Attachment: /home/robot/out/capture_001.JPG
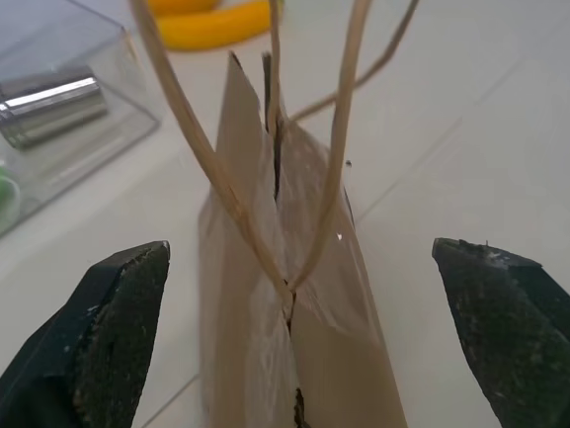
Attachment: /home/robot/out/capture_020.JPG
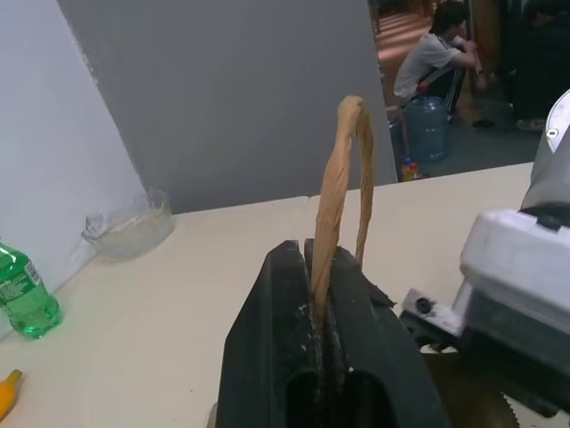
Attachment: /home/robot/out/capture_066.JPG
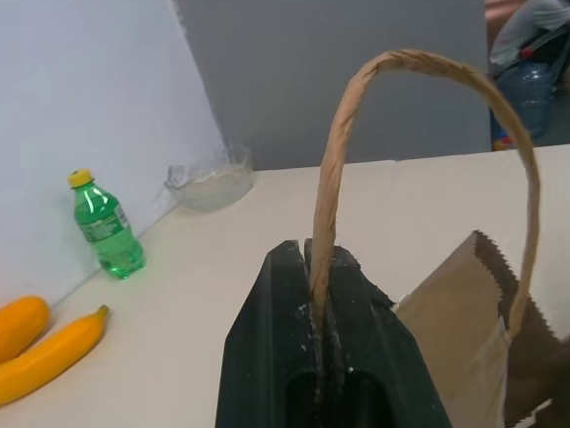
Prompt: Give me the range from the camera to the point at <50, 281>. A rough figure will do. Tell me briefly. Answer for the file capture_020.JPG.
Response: 63 centimeters.

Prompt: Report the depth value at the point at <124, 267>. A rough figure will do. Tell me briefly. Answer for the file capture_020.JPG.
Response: That's 65 centimeters.

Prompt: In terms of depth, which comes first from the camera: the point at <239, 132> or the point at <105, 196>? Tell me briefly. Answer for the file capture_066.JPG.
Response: Looks like the point at <105, 196>.

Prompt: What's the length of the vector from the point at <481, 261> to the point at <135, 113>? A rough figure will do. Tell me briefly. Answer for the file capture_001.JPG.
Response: Around 40 centimeters, point to point.

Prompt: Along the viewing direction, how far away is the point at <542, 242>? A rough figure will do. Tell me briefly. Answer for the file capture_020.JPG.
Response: Approximately 11 centimeters.

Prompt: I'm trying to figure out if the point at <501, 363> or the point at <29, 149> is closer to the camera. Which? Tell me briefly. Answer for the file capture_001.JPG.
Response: I'd say the point at <501, 363>.

